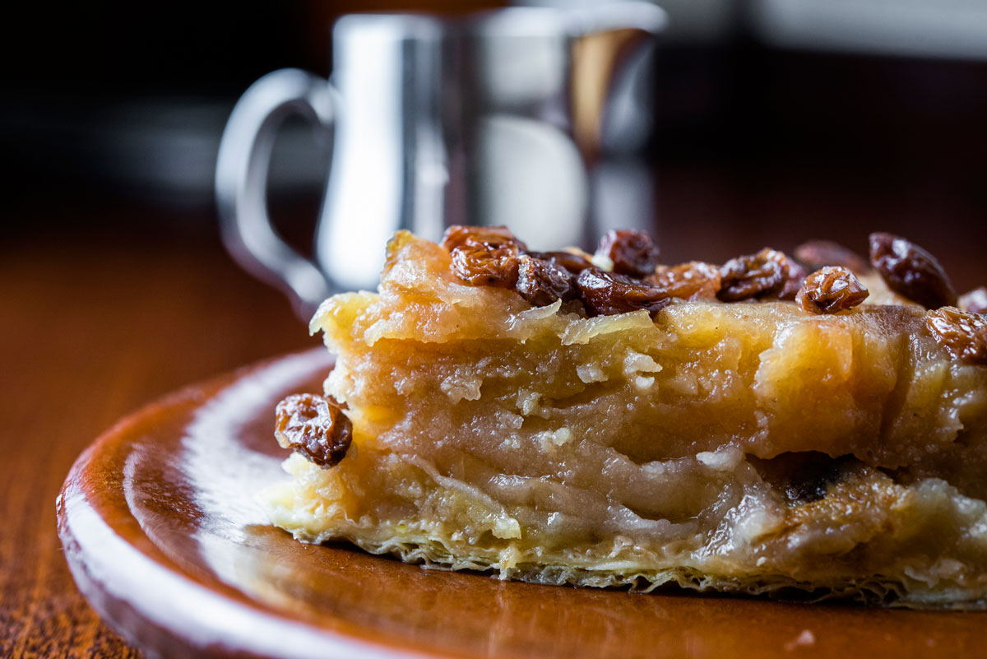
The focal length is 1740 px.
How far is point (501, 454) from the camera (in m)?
0.237
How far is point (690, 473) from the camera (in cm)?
23.4
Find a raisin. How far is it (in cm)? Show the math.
Location: (618, 293)
Endpoints: (578, 287), (670, 302)
Apparent size = √((670 − 578)² + (302 − 287)²) = 93 px
True size ≈ 1.3 cm
Depth = focal length × true size ÷ apparent size = 1740 × 1.3 ÷ 93 = 24.3 cm
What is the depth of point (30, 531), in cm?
29.1
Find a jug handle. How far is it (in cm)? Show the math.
Location: (252, 179)
Endpoints: (268, 282), (271, 73)
Apparent size = √((271 − 268)² + (282 − 73)²) = 209 px
True size ≈ 5.0 cm
Depth = focal length × true size ÷ apparent size = 1740 × 5.0 ÷ 209 = 41.6 cm
